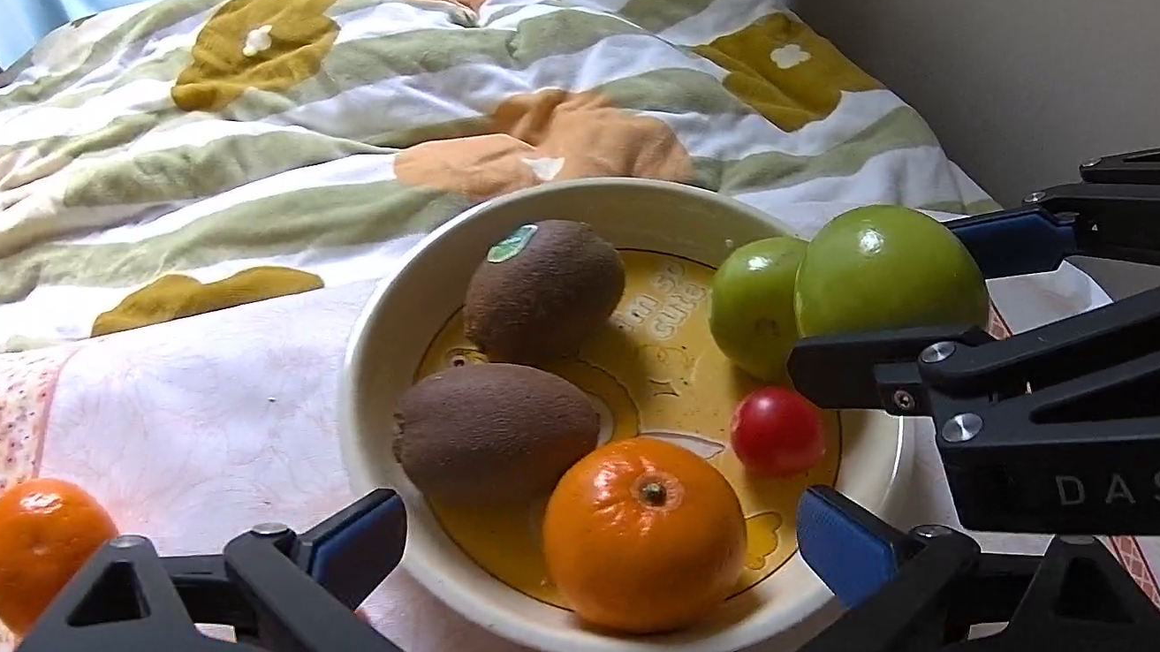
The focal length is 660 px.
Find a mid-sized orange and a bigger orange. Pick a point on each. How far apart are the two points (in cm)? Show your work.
Mid-sized orange: pixel (59, 528), depth: about 15.7 cm
Bigger orange: pixel (643, 525), depth: about 16.9 cm
Difference across the image: about 19.2 cm
Depth difference = 16.9 - 15.7 = 1.2 cm
Straight-line distance = sqrt(difference across the image^2 + depth difference^2) = sqrt(19.2^2 + 1.2^2) = 19.2 cm
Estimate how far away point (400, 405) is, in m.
0.21
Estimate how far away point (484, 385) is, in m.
0.21
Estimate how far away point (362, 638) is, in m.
0.07
